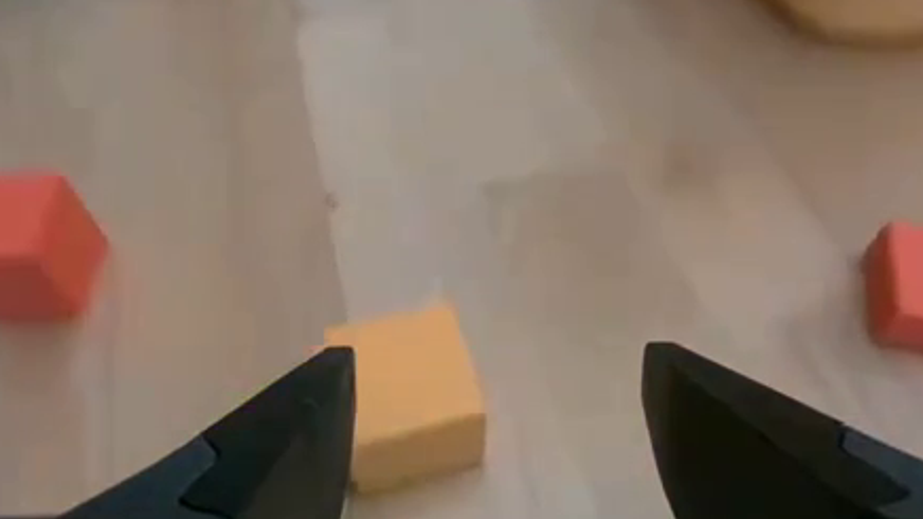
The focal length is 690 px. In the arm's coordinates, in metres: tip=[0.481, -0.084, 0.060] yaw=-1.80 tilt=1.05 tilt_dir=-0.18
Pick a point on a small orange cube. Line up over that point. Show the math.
Small orange cube: pixel (409, 420)
Spot straight below the gripper: (494, 510)
Error right in the picture ~ -0.017 m
Error up in the picture ~ 0.008 m
Picture right, in the arm's axes = (cos(yaw), sin(yaw)) = (cos(-1.80), sin(-1.80)) = (-0.227, -0.974)
Picture up, in the arm's axes = (-sin(yaw), cos(yaw)) = (0.974, -0.227)
Move = error right * picture right + error up * picture up = -0.017 * (-0.227, -0.974) + 0.008 * (0.974, -0.227) = (0.012, 0.015) m
New position = tip + move = (0.481, -0.084) + (0.012, 0.015) = (0.493, -0.069) m
Distance to move = sqrt(0.012**2 + 0.015**2) = 0.019 m
Lined up before the move (within 0.02 m)? 0.019 < 0.02, so yes
